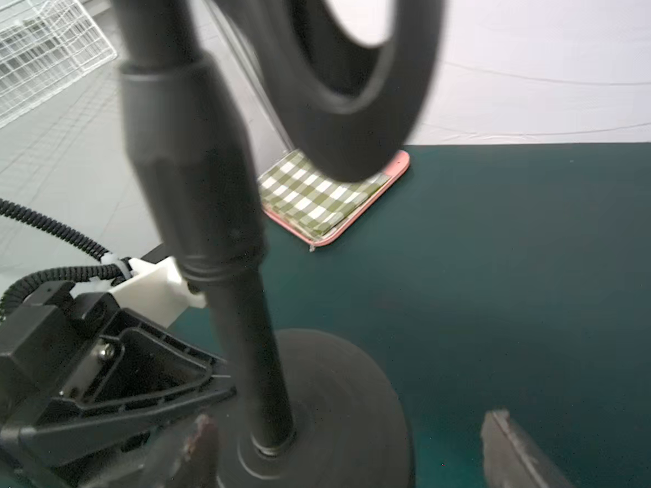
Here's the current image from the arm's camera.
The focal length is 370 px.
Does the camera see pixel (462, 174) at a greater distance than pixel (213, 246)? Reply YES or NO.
YES.
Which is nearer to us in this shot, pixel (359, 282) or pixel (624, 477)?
Pixel (624, 477), it seems.
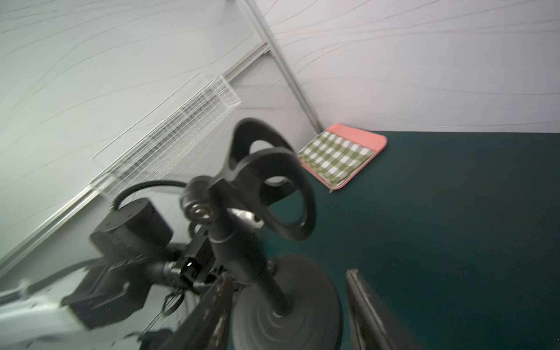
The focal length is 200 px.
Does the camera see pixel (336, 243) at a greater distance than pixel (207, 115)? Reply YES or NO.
NO.
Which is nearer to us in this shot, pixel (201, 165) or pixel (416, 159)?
Pixel (416, 159), it seems.
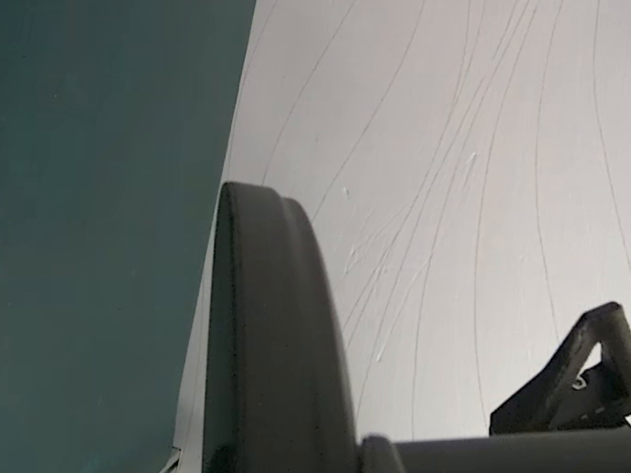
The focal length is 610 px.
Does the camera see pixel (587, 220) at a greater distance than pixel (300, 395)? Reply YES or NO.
YES.
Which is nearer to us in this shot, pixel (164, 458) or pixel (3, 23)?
Pixel (3, 23), it seems.
